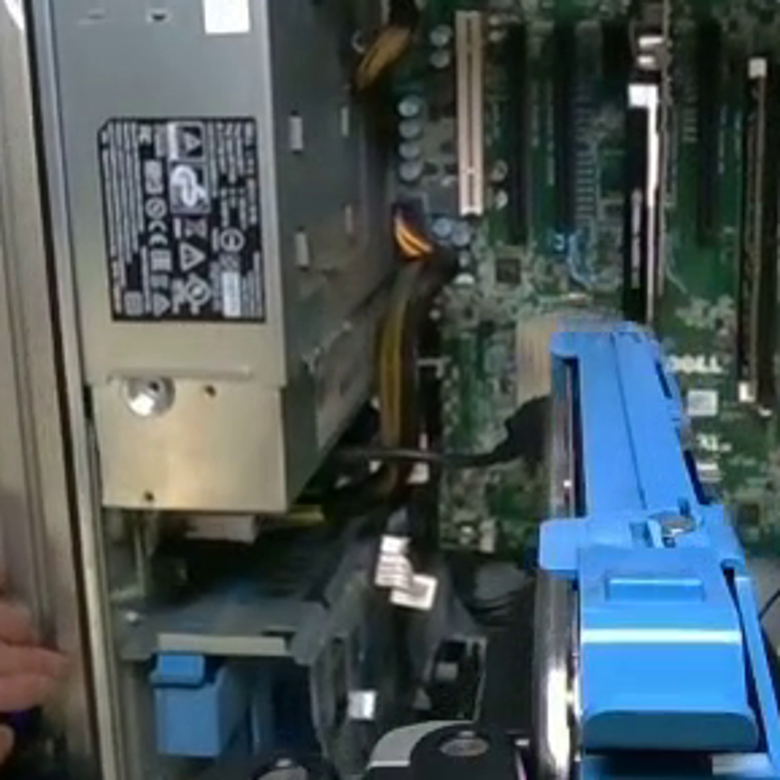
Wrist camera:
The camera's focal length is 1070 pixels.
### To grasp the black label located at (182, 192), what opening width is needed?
I'd estimate 4.9 cm.

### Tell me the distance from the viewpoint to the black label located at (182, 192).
It's 32.8 cm away.

